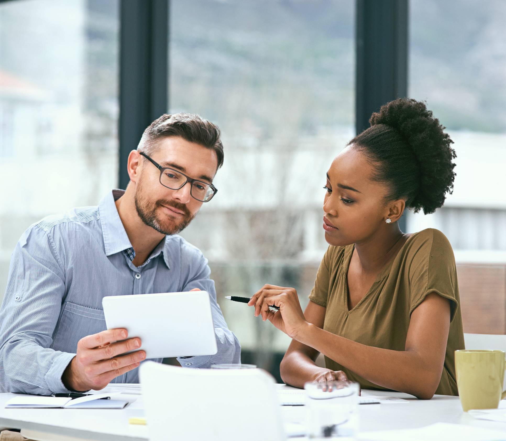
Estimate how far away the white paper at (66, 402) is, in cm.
208.0
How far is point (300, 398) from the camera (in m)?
2.164
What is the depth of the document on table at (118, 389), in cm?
228.4
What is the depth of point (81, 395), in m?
2.196
